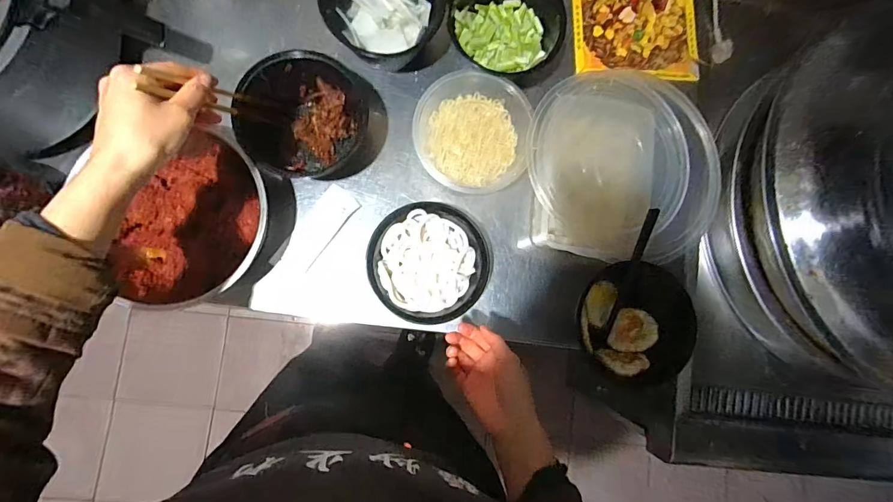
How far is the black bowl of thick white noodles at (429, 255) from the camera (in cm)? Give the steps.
Edges: (366, 262), (492, 262)
Physical size ≈ 18.3 cm
Apparent size = 492 - 366 = 126 px
Focal length ≈ 410 px
Depth = focal length × physical size / apparent size = 410 × 18.3 / 126 = 59.5 cm
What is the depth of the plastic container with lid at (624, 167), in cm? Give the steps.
Edges: (624, 69), (624, 260)
Physical size ≈ 28.4 cm
Apparent size = 260 - 69 = 191 px
Depth = focal length × physical size / apparent size = 410 × 28.4 / 191 = 61.0 cm
